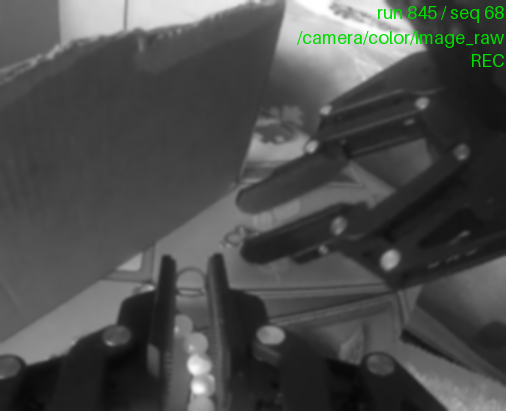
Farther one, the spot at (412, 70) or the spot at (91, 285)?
the spot at (412, 70)
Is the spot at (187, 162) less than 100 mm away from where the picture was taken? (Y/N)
N
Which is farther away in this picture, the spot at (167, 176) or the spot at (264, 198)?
the spot at (264, 198)
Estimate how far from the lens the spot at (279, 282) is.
174 mm
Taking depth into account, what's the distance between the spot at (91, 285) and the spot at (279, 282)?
90 mm
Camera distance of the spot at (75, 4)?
221 mm
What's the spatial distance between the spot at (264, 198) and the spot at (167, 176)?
61 mm
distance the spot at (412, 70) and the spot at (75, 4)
247 mm
